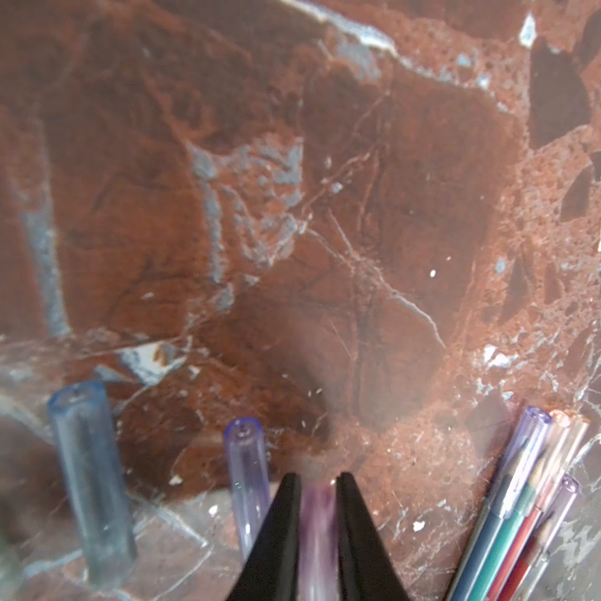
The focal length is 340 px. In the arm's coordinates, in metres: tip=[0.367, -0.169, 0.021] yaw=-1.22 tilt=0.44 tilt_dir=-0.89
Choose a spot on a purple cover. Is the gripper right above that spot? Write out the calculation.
Purple cover: at (318, 524)
Where the gripper would land: (306, 466)
Error right in the picture ≈ 0.002 m
Error up in the picture ≈ -0.016 m
Picture right, in the arm's axes = (cos(yaw), sin(yaw)) = (cos(-1.22), sin(-1.22)) = (0.344, -0.939)
Picture up, in the arm's axes = (-sin(yaw), cos(yaw)) = (0.939, 0.344)
Move = error right * picture right + error up * picture up = 0.002 * (0.344, -0.939) + (-0.016) * (0.939, 0.344) = (-0.014, -0.007) m
New position = tip + move = (0.367, -0.169) + (-0.014, -0.007) = (0.353, -0.176) m
Distance to move = sqrt((-0.014)^2 + (-0.007)^2) = 0.016 m
Lined up (within 0.02 m)? 0.016 < 0.02, so yes
